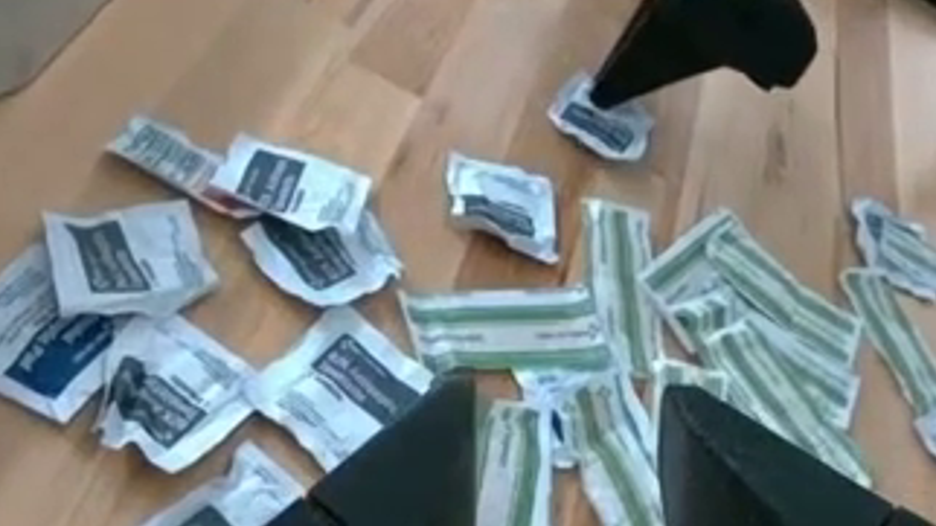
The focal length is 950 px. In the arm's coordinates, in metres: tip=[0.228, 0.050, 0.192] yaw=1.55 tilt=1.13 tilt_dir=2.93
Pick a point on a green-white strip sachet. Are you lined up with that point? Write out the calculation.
Green-white strip sachet: pixel (504, 329)
Spot straight below the gripper: below the picture
Error right in the picture ≈ 0.062 m
Error up in the picture ≈ 0.172 m
Picture right, in the arm's axes = (cos(yaw), sin(yaw)) = (cos(1.55), sin(1.55)) = (0.021, 1.000)
Picture up, in the arm's axes = (-sin(yaw), cos(yaw)) = (-1.000, 0.021)
Move = error right · picture right + error up · picture up = 0.062 · (0.021, 1.000) + 0.172 · (-1.000, 0.021) = (-0.171, 0.066) m
New position = tip + move = (0.228, 0.050) + (-0.171, 0.066) = (0.057, 0.116) m
Distance to move = √((-0.171)² + 0.066²) = 0.183 m
Lined up (within 0.02 m)? 0.183 ≥ 0.02, so no
